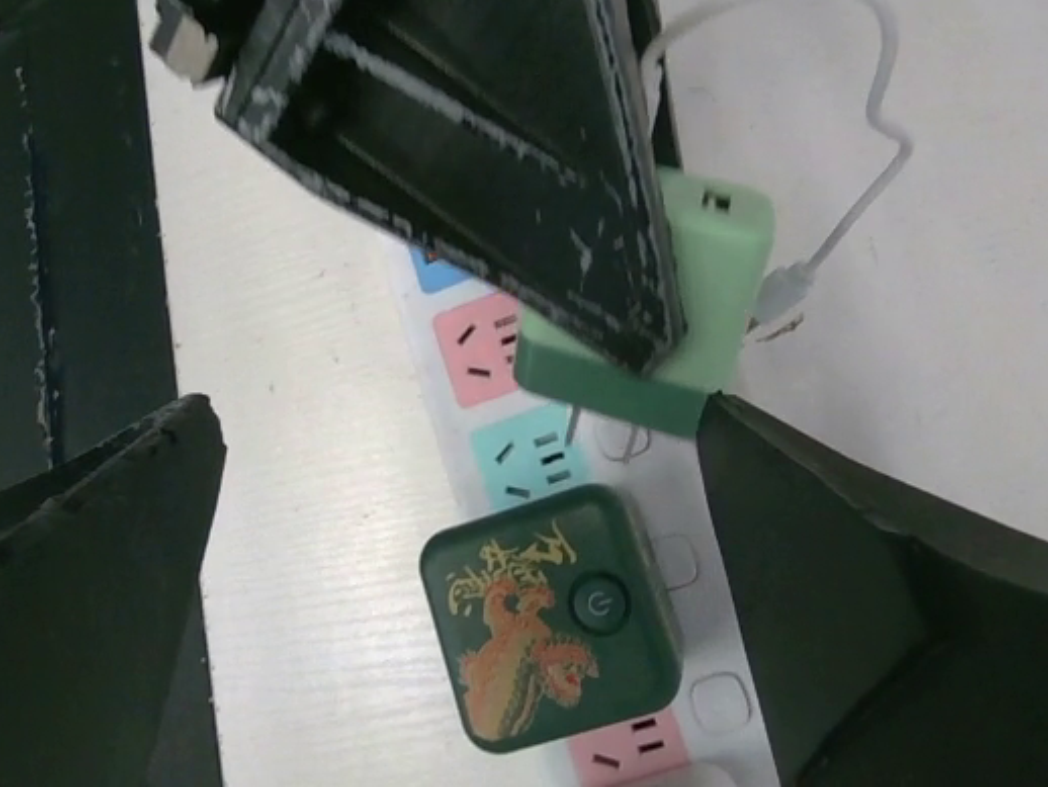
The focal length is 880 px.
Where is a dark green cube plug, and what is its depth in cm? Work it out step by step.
Position in the image: (549, 609)
Edge pixels: (522, 507), (584, 731)
Size in the image = √((584 − 522)² + (731 − 507)²) = 232 px
True size ≈ 5.5 cm
Depth = focal length × true size / size in the image = 880 × 5.5 / 232 = 20.9 cm
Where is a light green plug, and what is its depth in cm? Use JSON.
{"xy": [717, 211], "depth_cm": 15.4}
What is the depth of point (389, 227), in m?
0.149
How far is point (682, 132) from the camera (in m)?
0.322
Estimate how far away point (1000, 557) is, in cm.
8.0
